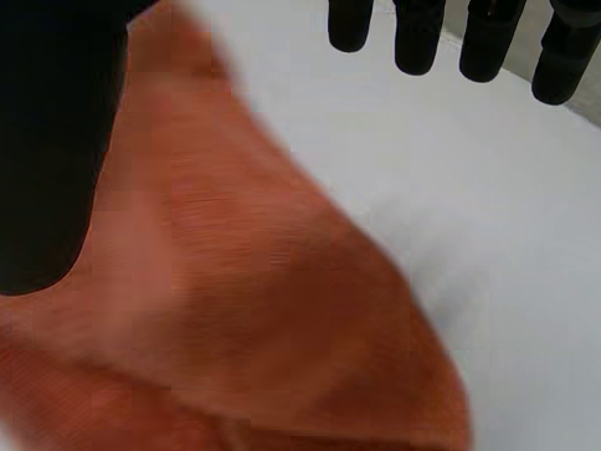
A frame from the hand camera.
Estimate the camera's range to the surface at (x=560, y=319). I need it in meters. The depth is 0.30 meters.
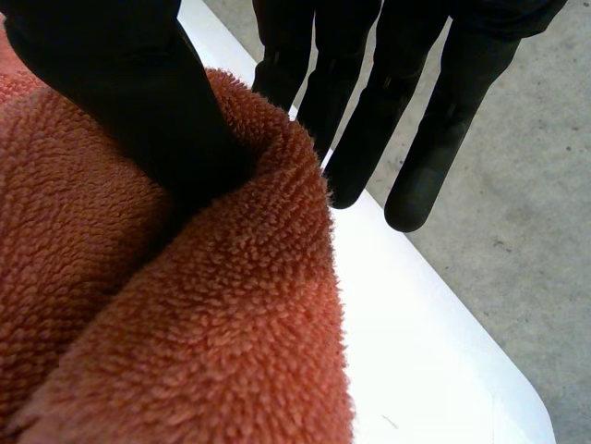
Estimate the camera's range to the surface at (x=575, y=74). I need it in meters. The depth is 0.51 meters.
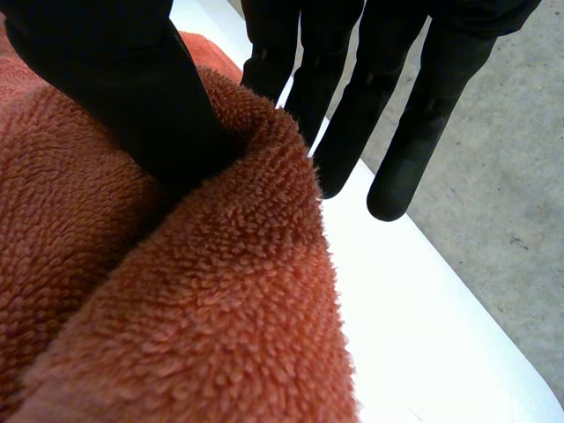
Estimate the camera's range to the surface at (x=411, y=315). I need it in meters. The depth is 0.37 meters.
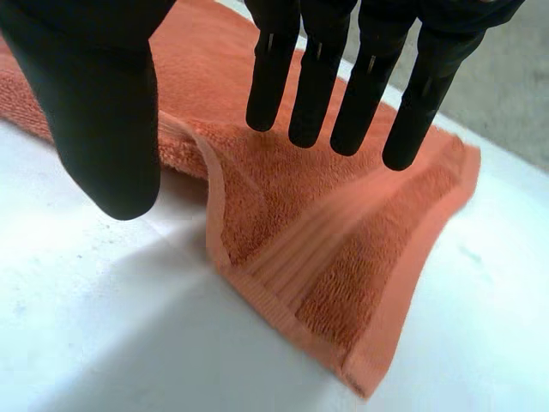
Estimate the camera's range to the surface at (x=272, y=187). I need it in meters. The depth is 0.18 meters.
